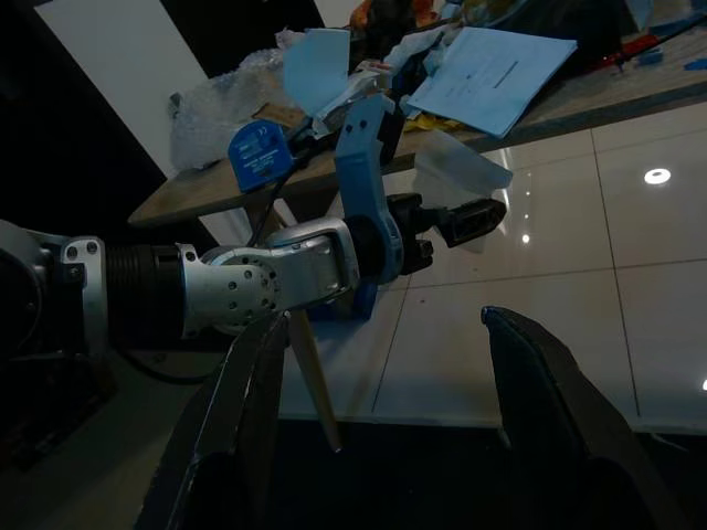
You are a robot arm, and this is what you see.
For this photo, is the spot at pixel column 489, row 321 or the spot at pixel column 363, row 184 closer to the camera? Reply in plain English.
Looking at the spot at pixel column 489, row 321 and the spot at pixel column 363, row 184, the camera sits closer to the spot at pixel column 489, row 321.
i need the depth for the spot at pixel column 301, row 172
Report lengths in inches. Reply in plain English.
The camera sees the spot at pixel column 301, row 172 at a depth of 20.9 inches.
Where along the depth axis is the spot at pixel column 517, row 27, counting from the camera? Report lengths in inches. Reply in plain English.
From the lens, the spot at pixel column 517, row 27 is about 17.4 inches away.
